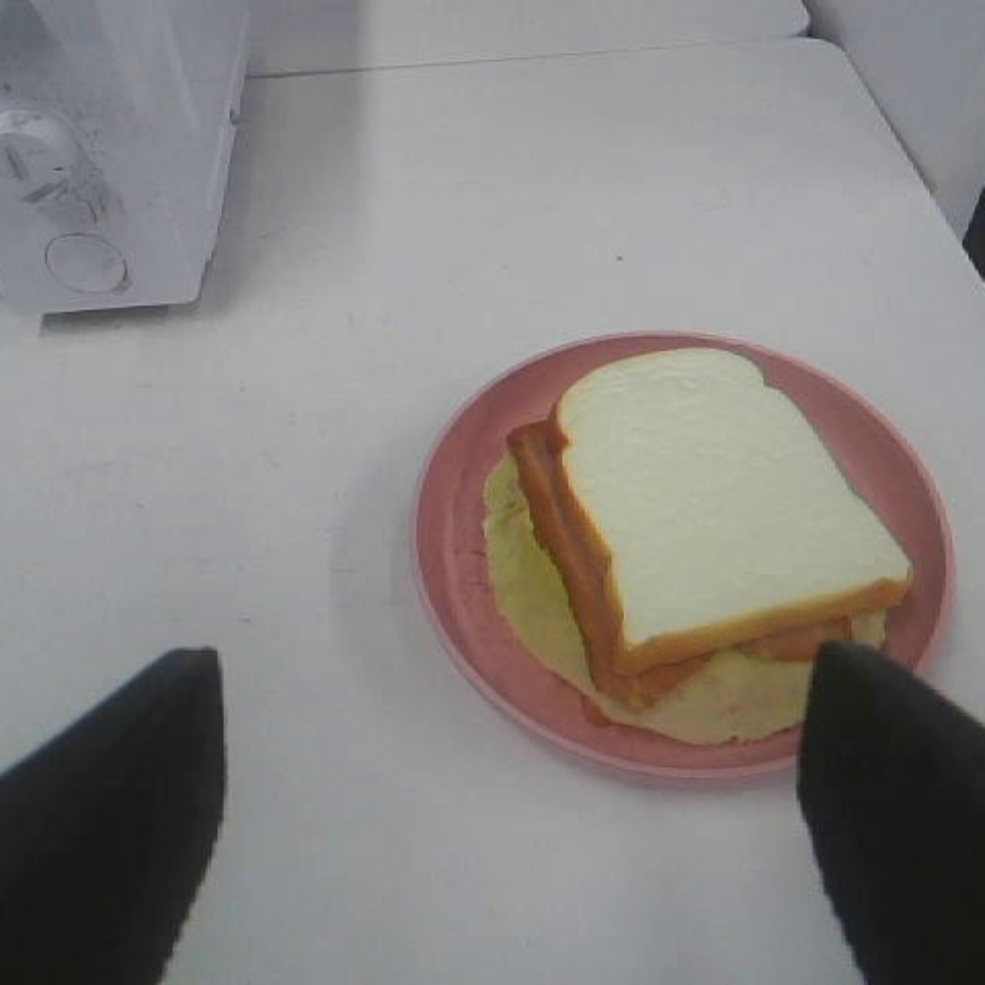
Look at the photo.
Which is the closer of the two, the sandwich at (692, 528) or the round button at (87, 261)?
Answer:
the sandwich
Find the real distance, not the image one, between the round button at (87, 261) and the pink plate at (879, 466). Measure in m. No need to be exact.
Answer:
0.37 m
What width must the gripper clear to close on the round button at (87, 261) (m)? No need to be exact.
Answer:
0.03 m
